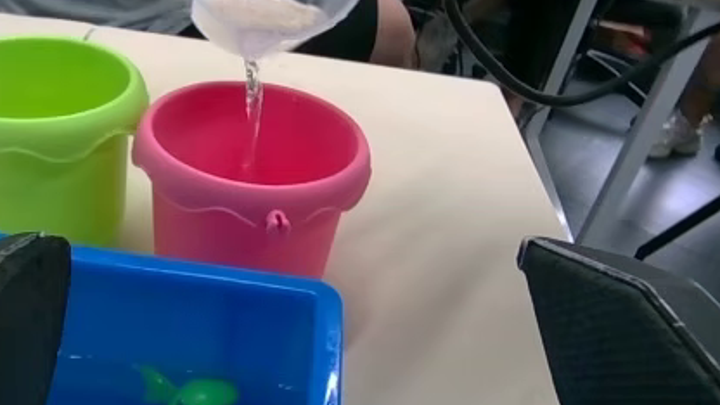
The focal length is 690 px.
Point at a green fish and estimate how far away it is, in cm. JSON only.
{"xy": [203, 397], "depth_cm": 28.7}
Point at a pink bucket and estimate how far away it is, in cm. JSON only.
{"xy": [265, 215], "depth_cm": 30.6}
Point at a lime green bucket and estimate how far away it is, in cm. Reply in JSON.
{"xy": [26, 149], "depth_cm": 31.6}
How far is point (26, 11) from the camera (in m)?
0.93
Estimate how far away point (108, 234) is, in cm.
38.2
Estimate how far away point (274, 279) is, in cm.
27.7
